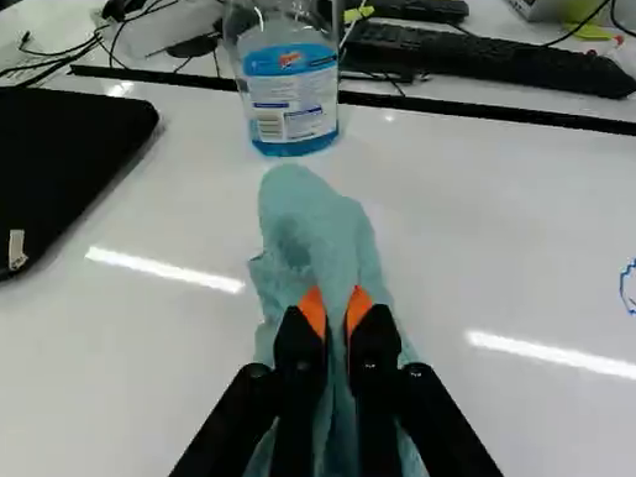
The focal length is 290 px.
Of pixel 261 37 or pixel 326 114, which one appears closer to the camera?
pixel 261 37

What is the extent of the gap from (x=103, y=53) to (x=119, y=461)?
65.3 cm

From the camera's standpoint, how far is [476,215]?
0.297 meters

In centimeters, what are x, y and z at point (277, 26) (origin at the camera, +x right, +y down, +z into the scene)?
(-3.6, -19.0, 27.1)

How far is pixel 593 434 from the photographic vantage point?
0.176m

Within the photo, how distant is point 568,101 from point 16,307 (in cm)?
69.3

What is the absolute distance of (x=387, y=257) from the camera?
0.889 ft

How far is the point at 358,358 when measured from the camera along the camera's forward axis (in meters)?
0.120

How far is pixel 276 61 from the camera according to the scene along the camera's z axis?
28.4 cm

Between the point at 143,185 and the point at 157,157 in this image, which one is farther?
the point at 157,157

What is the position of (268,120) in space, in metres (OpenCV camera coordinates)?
(-0.053, -0.129, 0.329)

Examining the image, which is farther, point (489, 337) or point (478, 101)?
point (478, 101)

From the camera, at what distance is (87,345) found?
23.2 cm

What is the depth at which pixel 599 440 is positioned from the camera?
17.4 cm

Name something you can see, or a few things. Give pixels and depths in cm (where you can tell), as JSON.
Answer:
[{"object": "green towel", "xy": [308, 226]}, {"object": "white table", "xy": [594, 457], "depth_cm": 16.8}]

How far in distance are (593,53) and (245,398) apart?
2.381 ft

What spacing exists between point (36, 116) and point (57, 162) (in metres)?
0.097

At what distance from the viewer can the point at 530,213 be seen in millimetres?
297
